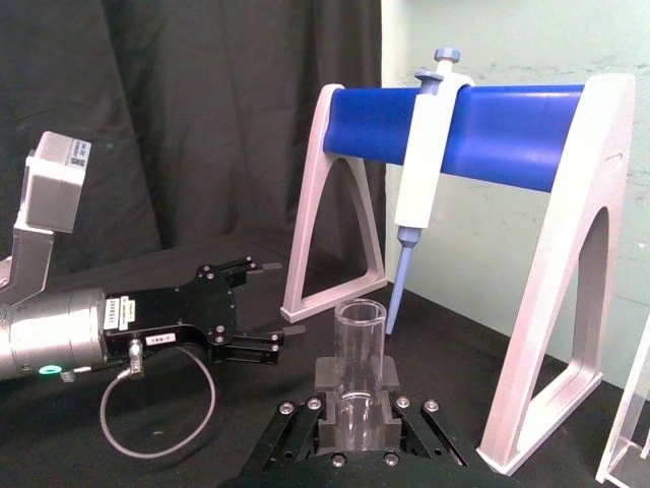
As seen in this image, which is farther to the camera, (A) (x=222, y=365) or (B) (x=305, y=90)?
(B) (x=305, y=90)

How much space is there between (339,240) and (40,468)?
2.325 ft

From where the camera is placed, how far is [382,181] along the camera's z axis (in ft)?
2.889

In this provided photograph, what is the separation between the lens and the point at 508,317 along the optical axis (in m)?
0.794

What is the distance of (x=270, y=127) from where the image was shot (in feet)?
2.522

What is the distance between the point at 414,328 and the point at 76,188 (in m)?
0.389

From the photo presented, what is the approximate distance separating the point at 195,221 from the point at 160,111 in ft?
0.676

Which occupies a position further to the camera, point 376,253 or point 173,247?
point 173,247

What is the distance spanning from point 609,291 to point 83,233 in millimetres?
711

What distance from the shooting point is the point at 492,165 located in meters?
0.296

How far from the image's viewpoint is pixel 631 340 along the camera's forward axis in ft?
2.059

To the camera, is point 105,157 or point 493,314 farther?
point 493,314

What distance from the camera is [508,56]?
650 mm

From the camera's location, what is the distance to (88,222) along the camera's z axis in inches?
25.55

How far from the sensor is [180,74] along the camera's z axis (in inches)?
26.32

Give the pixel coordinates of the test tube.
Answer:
(360, 346)

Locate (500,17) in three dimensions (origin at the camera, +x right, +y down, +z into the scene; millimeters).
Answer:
(285, -368, 643)

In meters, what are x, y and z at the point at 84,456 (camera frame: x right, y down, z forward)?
(-0.201, 0.178, 0.333)
